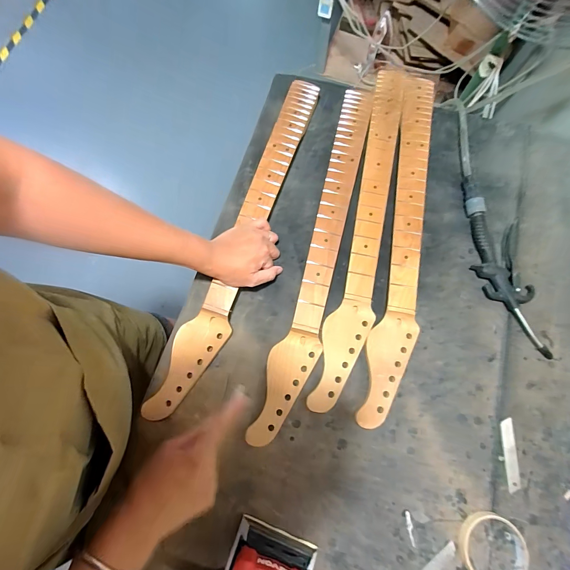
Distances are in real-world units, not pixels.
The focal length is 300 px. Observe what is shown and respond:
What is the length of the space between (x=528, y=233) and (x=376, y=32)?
4.312 feet

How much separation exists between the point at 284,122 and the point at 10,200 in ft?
1.467

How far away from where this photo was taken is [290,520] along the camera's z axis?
0.422 metres

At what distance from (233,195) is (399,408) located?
453 millimetres

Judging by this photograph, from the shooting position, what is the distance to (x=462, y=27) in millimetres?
1336

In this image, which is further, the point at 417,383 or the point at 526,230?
the point at 526,230

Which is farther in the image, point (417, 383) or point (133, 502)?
point (417, 383)

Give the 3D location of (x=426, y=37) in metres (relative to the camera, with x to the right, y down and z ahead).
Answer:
(0.629, -1.099, 1.343)

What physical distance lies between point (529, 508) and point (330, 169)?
0.593m

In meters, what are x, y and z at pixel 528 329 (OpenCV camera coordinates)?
(0.391, 0.072, 0.487)

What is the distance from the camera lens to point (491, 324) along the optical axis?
0.493 metres

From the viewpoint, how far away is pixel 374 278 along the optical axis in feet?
1.617

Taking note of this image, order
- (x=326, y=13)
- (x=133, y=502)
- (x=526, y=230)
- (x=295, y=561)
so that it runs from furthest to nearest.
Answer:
(x=326, y=13), (x=526, y=230), (x=295, y=561), (x=133, y=502)

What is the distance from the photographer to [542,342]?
0.481 metres

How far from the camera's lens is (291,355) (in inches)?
18.49

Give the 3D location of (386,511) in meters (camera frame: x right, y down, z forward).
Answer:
(0.140, 0.315, 0.421)

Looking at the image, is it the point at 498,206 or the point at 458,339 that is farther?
the point at 498,206

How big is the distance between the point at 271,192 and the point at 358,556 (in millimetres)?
554

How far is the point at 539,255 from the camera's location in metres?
0.527

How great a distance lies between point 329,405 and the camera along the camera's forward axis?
45.2 cm

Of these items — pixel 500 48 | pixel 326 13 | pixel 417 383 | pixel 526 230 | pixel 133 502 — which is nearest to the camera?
pixel 133 502

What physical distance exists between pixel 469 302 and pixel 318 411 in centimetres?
30.7

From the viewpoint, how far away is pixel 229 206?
552 millimetres
